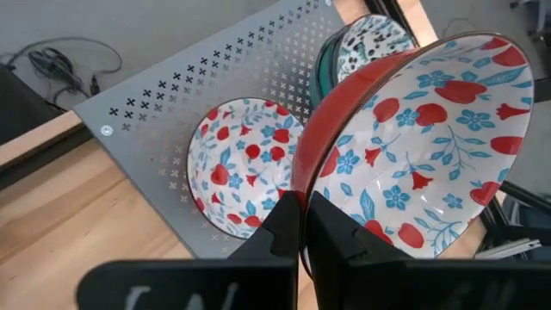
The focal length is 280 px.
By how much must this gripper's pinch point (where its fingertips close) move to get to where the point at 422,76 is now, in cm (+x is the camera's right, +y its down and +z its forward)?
(5.6, -5.7, 1.8)

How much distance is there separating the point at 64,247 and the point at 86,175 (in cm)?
8.9

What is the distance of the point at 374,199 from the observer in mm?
155

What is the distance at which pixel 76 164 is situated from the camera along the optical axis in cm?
34.5

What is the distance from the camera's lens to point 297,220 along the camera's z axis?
8.0cm

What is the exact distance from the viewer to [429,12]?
2.19 meters

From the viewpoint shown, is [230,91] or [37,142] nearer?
[230,91]

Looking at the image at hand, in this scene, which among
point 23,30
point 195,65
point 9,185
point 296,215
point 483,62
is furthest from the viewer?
point 23,30

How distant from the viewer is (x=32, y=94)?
604 millimetres

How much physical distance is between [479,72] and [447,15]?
2.80m

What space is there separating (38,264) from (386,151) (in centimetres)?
39.9

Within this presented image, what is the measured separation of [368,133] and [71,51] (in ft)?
4.20

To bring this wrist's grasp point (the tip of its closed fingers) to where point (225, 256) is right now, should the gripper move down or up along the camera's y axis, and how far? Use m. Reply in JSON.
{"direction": "down", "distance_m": 0.076}

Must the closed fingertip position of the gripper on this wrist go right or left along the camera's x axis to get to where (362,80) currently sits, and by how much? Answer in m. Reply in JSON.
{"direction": "right", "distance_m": 0.019}

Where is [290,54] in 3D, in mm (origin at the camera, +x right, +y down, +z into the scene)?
(15, -120, 324)

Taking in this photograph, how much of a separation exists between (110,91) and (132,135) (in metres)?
0.04

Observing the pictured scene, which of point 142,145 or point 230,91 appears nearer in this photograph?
point 142,145

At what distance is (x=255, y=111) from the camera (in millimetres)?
245

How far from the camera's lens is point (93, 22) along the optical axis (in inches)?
42.53

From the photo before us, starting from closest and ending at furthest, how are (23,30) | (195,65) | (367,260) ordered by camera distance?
(367,260)
(195,65)
(23,30)

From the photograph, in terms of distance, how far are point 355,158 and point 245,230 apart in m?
0.12

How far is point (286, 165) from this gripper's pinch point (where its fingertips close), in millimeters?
163

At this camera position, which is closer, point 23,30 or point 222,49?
point 222,49

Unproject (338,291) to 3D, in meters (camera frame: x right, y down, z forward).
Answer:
(0.014, 0.031, 0.065)

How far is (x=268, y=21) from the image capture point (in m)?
0.31

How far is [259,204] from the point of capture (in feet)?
0.87

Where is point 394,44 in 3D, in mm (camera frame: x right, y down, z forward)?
(126, -122, 298)
